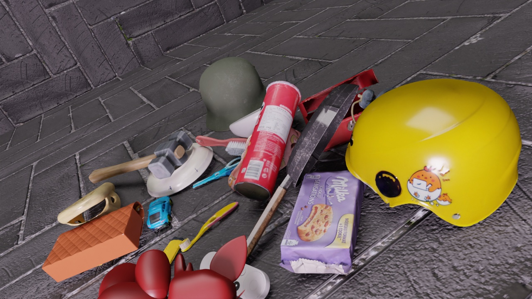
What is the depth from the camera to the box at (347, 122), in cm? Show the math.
Edges: (303, 118), (378, 82)
Real span across the view ≈ 17.5 cm
Span in pixels = √((378 - 303)² + (118 - 82)²) = 83 px
Focal length ≈ 380 px
Depth = focal length × real span / span in pixels = 380 × 17.5 / 83 = 80.1 cm
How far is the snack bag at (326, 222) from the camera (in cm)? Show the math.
Edges: (321, 172), (321, 273)
Real span across the view ≈ 15.0 cm
Span in pixels = 273 - 172 = 101 px
Depth = focal length × real span / span in pixels = 380 × 15.0 / 101 = 56.4 cm
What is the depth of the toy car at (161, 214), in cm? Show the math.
Edges: (162, 197), (157, 232)
Real span across the view ≈ 7.3 cm
Span in pixels = √((162 - 157)² + (232 - 197)²) = 35 px
Depth = focal length × real span / span in pixels = 380 × 7.3 / 35 = 79.3 cm
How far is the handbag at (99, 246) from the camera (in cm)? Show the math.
Edges: (43, 264), (143, 222)
Real span across the view ≈ 21.1 cm
Span in pixels = √((143 - 43)² + (264 - 222)²) = 108 px
Depth = focal length × real span / span in pixels = 380 × 21.1 / 108 = 74.2 cm
